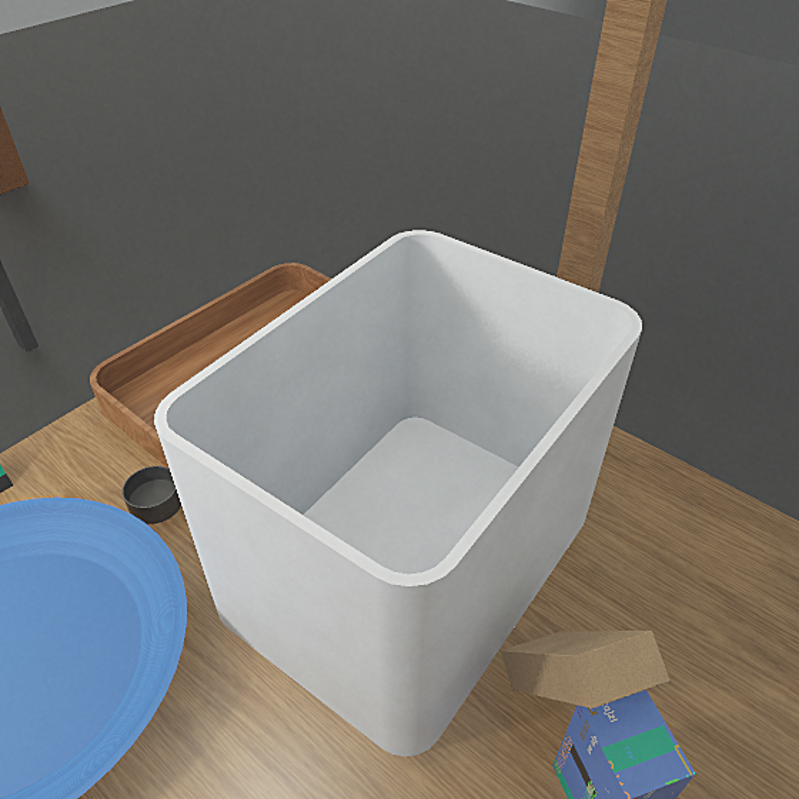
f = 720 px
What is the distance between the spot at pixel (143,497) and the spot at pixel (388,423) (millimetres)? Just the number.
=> 241
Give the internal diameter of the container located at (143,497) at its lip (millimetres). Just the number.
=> 47
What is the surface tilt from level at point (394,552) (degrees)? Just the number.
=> 0
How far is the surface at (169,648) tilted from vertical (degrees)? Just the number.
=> 50
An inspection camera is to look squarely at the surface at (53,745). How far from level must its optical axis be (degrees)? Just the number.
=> 90
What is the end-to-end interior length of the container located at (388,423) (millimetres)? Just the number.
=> 276
